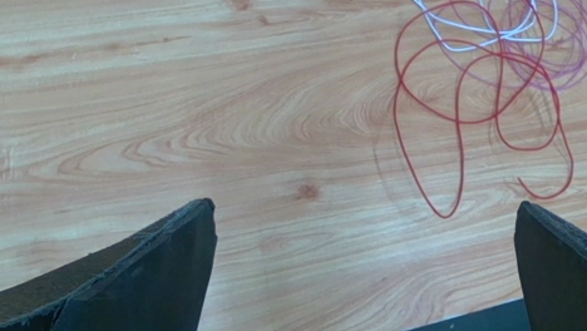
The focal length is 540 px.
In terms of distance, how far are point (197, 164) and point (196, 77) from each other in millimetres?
68

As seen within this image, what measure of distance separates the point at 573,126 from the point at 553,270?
38.5 cm

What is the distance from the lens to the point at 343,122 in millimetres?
425

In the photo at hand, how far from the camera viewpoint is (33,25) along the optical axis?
1.376 feet

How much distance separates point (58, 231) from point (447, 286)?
0.920 ft

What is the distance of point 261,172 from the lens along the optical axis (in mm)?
412

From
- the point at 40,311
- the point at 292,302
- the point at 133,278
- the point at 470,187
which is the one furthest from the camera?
the point at 470,187

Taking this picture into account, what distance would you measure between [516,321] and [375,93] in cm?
21.3

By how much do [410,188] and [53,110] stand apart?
268 millimetres

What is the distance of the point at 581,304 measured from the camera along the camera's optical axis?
0.317 feet

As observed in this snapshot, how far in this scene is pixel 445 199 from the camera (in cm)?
42.0

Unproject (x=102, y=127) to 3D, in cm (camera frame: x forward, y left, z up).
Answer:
(40.9, 13.5, 2.8)

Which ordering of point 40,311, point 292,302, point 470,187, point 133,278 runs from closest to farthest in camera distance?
point 40,311
point 133,278
point 292,302
point 470,187

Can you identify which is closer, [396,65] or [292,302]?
[292,302]

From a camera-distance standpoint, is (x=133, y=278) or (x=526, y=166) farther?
(x=526, y=166)

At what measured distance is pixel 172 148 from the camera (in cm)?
41.0

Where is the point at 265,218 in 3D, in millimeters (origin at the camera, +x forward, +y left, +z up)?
(406, 19, -39)

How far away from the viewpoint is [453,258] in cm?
41.2

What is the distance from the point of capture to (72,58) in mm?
417

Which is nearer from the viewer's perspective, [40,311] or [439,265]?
[40,311]

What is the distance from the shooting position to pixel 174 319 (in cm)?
12.2

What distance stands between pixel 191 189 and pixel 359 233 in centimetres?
12.7

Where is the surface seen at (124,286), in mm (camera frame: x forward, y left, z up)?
(98, 28, -21)
